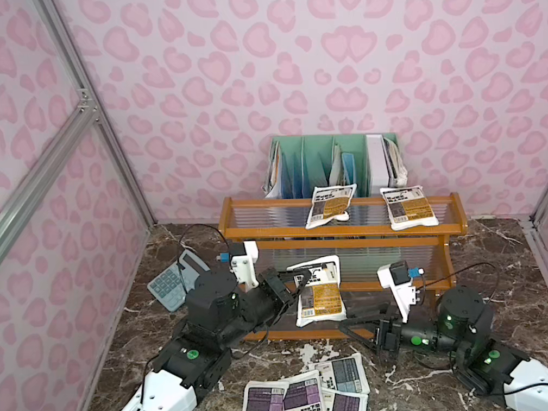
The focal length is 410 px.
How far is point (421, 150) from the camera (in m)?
1.10
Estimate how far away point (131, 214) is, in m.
1.19
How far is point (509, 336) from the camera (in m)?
0.99
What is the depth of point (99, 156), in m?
1.03
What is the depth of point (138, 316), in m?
1.03
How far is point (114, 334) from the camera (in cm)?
101.1
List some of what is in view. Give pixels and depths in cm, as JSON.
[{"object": "green file organizer with folders", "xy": [302, 163], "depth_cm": 108.6}]
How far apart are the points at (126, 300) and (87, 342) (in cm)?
14.1
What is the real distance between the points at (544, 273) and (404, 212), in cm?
56.2
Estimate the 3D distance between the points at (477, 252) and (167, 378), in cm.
91.5
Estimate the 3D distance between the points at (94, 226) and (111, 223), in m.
0.08
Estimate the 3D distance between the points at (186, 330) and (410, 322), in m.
0.34
